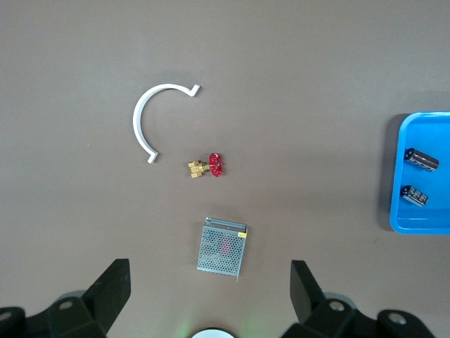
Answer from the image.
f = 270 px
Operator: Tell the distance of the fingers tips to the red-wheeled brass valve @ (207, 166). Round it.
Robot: 45 cm
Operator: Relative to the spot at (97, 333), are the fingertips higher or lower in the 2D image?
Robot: higher
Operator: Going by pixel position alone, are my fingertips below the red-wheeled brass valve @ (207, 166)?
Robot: yes
